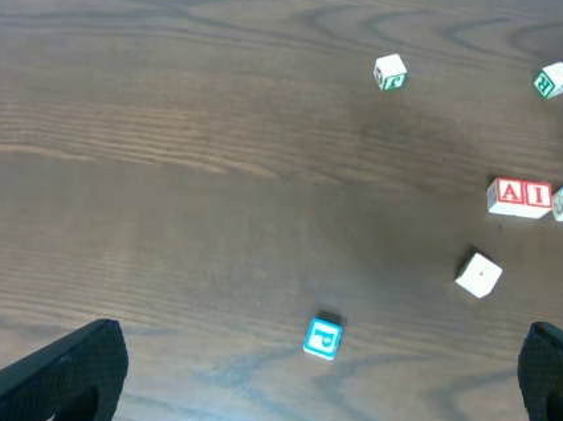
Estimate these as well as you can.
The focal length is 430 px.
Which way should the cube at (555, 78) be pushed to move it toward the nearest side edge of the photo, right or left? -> Right
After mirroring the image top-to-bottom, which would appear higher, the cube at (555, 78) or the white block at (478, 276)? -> The white block
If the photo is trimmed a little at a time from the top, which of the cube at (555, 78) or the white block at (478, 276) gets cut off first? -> The cube
